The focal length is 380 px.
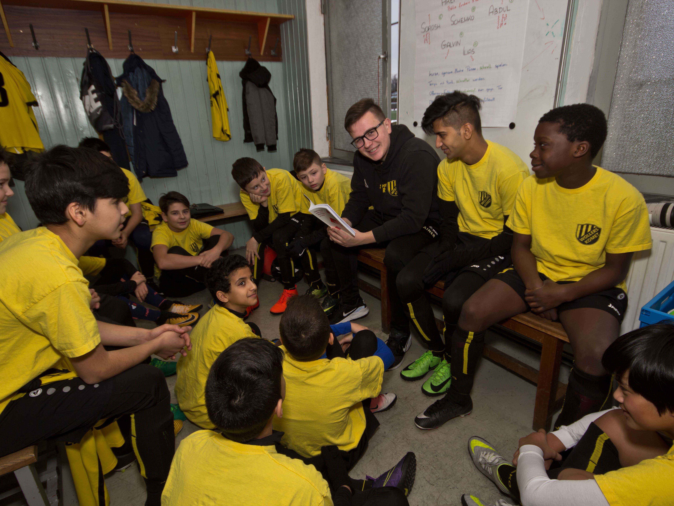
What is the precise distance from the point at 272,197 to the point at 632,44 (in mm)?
2328

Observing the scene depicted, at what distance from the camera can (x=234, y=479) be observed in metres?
0.76

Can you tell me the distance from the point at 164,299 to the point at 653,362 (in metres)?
2.79

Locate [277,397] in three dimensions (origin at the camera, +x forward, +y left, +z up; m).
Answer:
(0.89, 0.14, -0.34)

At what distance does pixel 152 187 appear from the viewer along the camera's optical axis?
11.8ft

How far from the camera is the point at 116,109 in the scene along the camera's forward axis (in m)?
3.17

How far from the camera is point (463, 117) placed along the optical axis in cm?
182

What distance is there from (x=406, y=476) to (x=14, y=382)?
1265 mm

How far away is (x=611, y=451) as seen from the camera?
41.1 inches

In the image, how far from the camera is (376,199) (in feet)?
7.86

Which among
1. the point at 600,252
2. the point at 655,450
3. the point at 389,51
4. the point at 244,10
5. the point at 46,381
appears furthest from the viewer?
the point at 244,10

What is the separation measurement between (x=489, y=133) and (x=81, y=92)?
318 centimetres

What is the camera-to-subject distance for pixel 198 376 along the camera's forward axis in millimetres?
1498

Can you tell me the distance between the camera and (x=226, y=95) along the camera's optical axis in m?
3.78

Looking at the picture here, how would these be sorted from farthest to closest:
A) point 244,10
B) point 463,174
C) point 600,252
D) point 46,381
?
point 244,10 > point 463,174 > point 600,252 > point 46,381

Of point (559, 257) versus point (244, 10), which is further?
point (244, 10)

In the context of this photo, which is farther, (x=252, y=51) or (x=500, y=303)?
(x=252, y=51)

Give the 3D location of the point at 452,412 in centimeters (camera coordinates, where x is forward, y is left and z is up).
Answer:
(168, -51, -70)

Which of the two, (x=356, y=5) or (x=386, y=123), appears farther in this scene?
(x=356, y=5)

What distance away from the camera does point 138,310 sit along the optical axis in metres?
2.55

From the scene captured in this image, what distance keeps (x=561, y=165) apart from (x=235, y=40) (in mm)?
3395

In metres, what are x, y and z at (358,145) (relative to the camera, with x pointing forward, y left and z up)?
(2.18, -0.12, 0.62)

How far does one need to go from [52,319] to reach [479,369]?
74.9 inches
